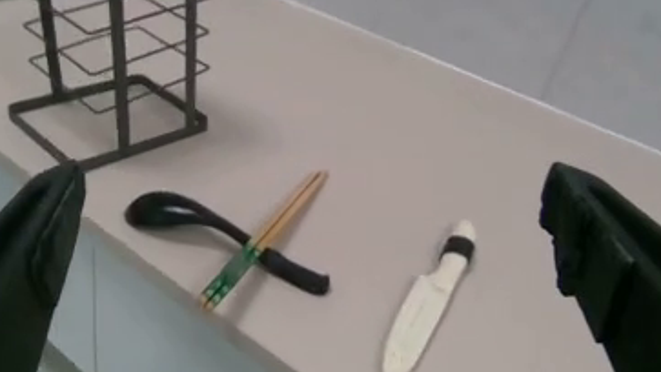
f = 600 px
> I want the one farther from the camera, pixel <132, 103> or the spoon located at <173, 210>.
Pixel <132, 103>
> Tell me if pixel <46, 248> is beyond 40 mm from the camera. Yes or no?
Yes
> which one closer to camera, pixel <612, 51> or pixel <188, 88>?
Pixel <188, 88>
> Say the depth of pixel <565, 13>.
812 mm
